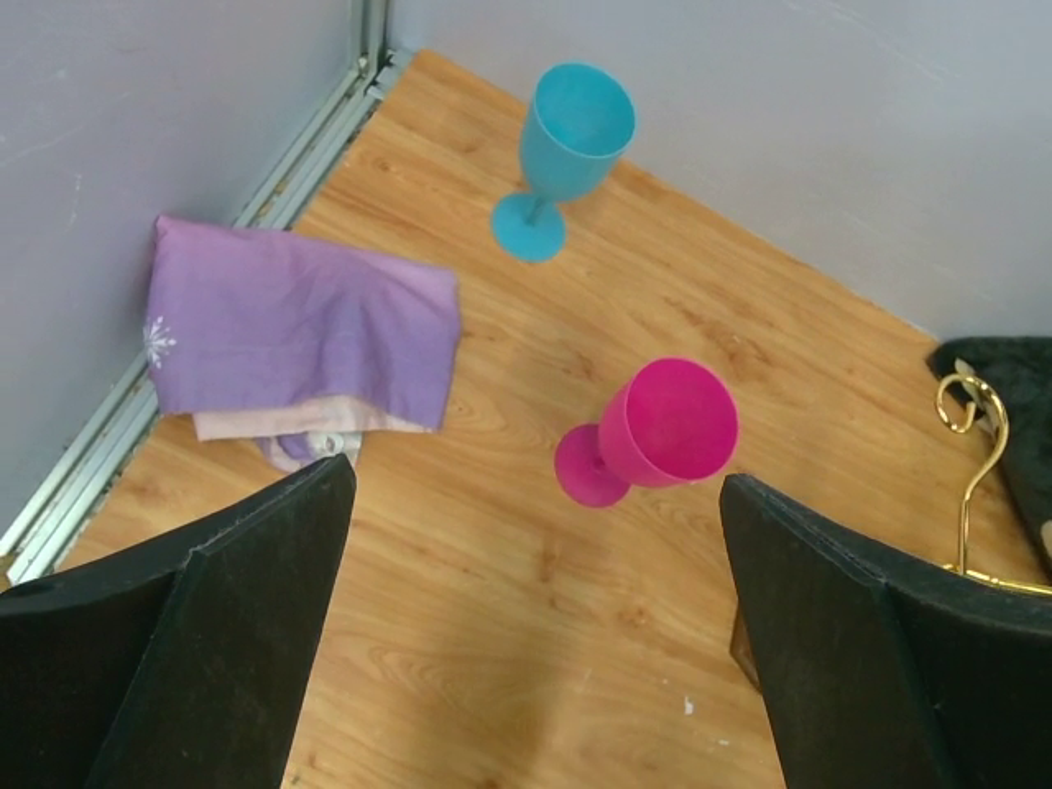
So how far away from us is the purple cloth in this picture?

~0.487 m

What's the biggest dimension of the purple cloth?

~0.229 m

